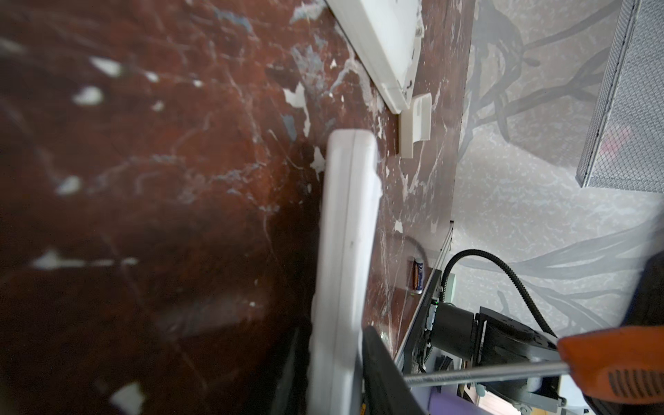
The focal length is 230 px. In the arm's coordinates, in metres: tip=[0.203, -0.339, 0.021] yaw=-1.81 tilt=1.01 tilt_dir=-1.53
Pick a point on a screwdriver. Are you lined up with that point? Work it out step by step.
Screwdriver: pixel (602, 372)
Where the gripper would land if lowered straight down: (301, 327)
Gap right in the picture ~ 0.039 m
Gap up in the picture ~ 0.001 m
Picture right, in the arm's axes = (cos(yaw), sin(yaw)) = (cos(-1.81), sin(-1.81)) = (-0.237, -0.972)
Picture up, in the arm's axes = (-sin(yaw), cos(yaw)) = (0.972, -0.237)
Move = gap right * picture right + gap up * picture up = 0.039 * (-0.237, -0.972) + 0.001 * (0.972, -0.237) = (-0.008, -0.038) m
New position = tip + move = (0.203, -0.339) + (-0.008, -0.038) = (0.195, -0.377) m
Distance to move = sqrt((-0.008)**2 + (-0.038)**2) = 0.039 m
Lined up (within 0.02 m)? 0.039 >= 0.02, so no
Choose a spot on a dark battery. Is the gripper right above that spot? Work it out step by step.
Dark battery: pixel (418, 265)
Where the gripper would land if lowered straight down: (301, 327)
Gap right in the picture ~ 0.204 m
Gap up in the picture ~ -0.056 m (measured in the arm's xy plane; from this camera angle, the point appears above the landing spot)
Picture right, in the arm's axes = (cos(yaw), sin(yaw)) = (cos(-1.81), sin(-1.81)) = (-0.237, -0.972)
Picture up, in the arm's axes = (-sin(yaw), cos(yaw)) = (0.972, -0.237)
Move = gap right * picture right + gap up * picture up = 0.204 * (-0.237, -0.972) + (-0.056) * (0.972, -0.237) = (-0.103, -0.185) m
New position = tip + move = (0.203, -0.339) + (-0.103, -0.185) = (0.100, -0.524) m
Distance to move = sqrt((-0.103)**2 + (-0.185)**2) = 0.212 m
Lined up (within 0.02 m)? 0.212 >= 0.02, so no
